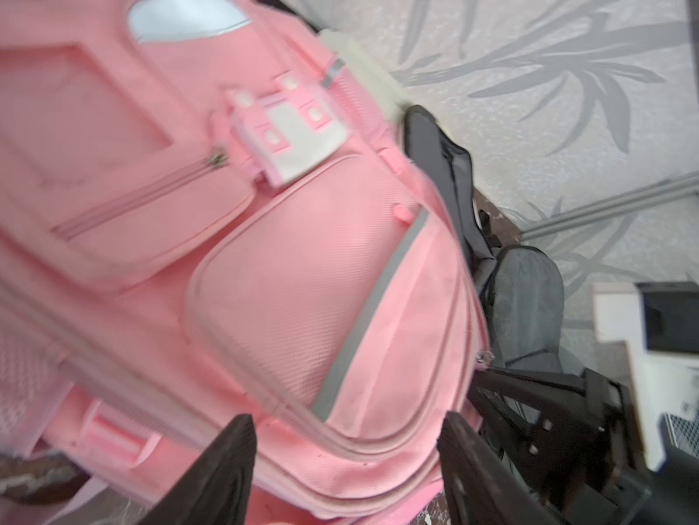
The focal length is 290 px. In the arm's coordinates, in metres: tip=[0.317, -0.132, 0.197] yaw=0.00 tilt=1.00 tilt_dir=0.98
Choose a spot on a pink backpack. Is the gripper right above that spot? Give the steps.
Pink backpack: at (196, 257)
Where the gripper would land: (269, 407)
Error right in the picture: about -0.034 m
Error up in the picture: about 0.067 m
Picture right, in the arm's axes = (cos(yaw), sin(yaw)) = (cos(0.00), sin(0.00)) = (1.000, 0.000)
Picture up, in the arm's axes = (-sin(yaw), cos(yaw)) = (0.000, 1.000)
Move = error right * picture right + error up * picture up = -0.034 * (1.000, 0.000) + 0.067 * (0.000, 1.000) = (-0.034, 0.067) m
Target = tip + move = (0.317, -0.132) + (-0.034, 0.067) = (0.283, -0.065) m
Distance to move = sqrt((-0.034)^2 + 0.067^2) = 0.075 m
Lined up (within 0.02 m)? 0.075 >= 0.02, so no
